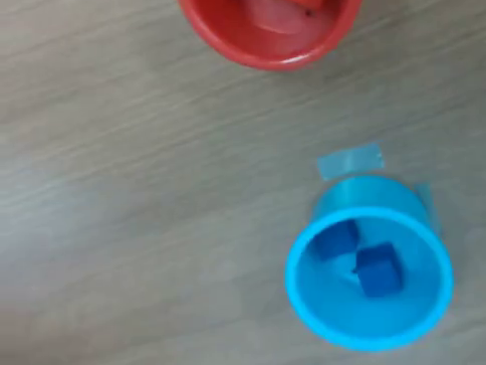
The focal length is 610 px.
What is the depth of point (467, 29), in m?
0.375
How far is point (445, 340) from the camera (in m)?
0.465
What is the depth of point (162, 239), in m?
0.451
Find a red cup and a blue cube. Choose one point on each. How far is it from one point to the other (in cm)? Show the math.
Red cup: at (262, 30), depth ≈ 37.5 cm
Blue cube: at (378, 269), depth ≈ 40.5 cm
Gap across the image ≈ 16.8 cm
Depth gap = 40.5 - 37.5 = 3.0 cm
Straight-line distance = √(gap across the image² + depth gap²) = √(16.8² + 3.0²) = 17.1 cm
